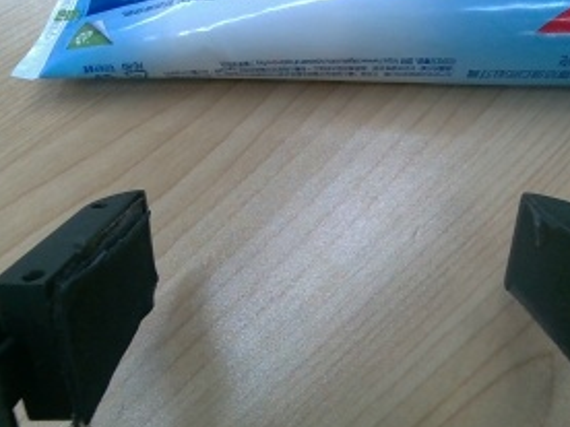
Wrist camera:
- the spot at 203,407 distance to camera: 4.1 in
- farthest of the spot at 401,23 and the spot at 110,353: the spot at 401,23
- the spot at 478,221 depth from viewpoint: 4.7 in
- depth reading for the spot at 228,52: 5.1 in
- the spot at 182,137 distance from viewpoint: 5.4 in
